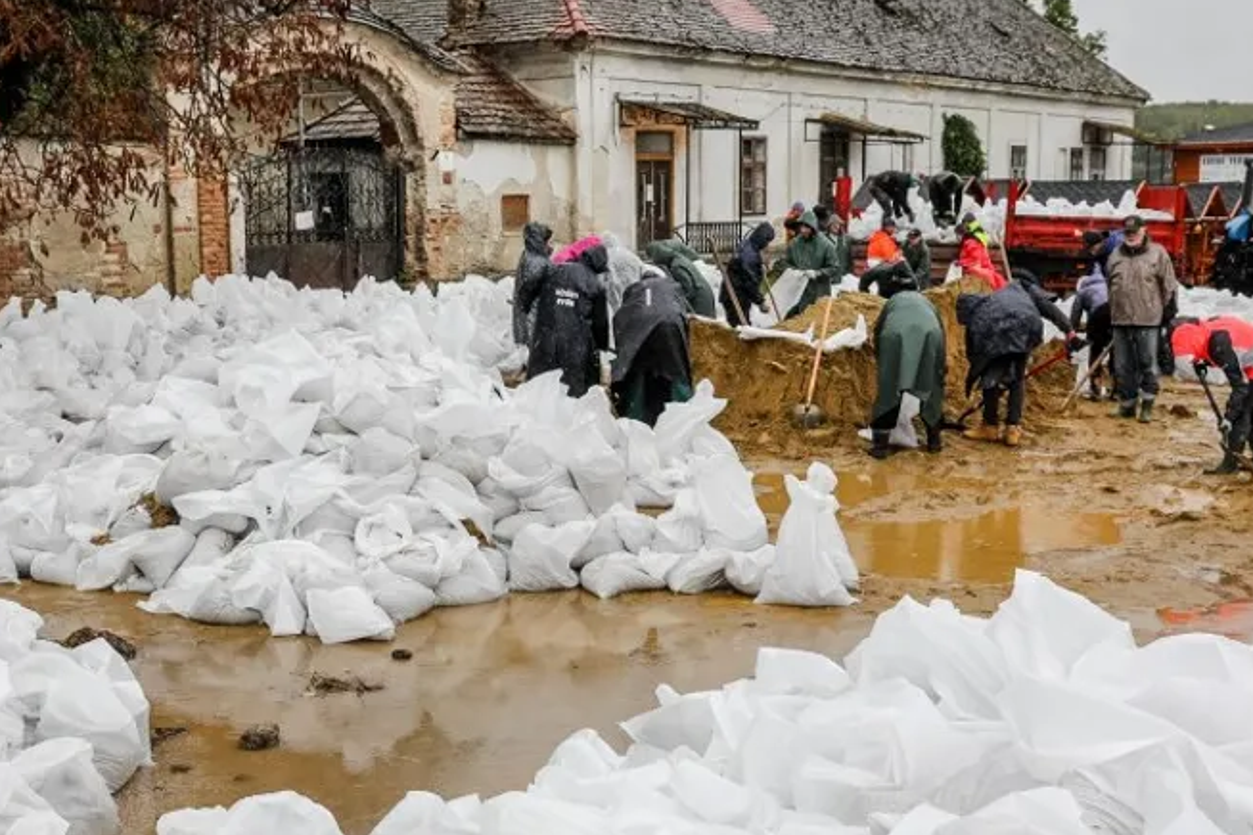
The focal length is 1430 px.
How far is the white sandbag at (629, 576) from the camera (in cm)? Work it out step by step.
Opposite edges: (579, 576), (679, 559)
Real size ≈ 42.3 cm
Size in pixels = √((679 − 579)² + (576 − 559)²) = 101 px
Depth = focal length × real size / size in pixels = 1430 × 42.3 / 101 = 598.9 cm
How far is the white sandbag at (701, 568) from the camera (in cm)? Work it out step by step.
Opposite edges: (667, 574), (725, 574)
Real size ≈ 24.0 cm
Size in pixels = 725 − 667 = 58 px
Depth = focal length × real size / size in pixels = 1430 × 24.0 / 58 = 591.7 cm
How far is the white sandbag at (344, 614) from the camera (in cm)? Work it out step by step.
Opposite edges: (307, 622), (394, 622)
Real size ≈ 32.5 cm
Size in pixels = 394 − 307 = 87 px
Depth = focal length × real size / size in pixels = 1430 × 32.5 / 87 = 534.2 cm
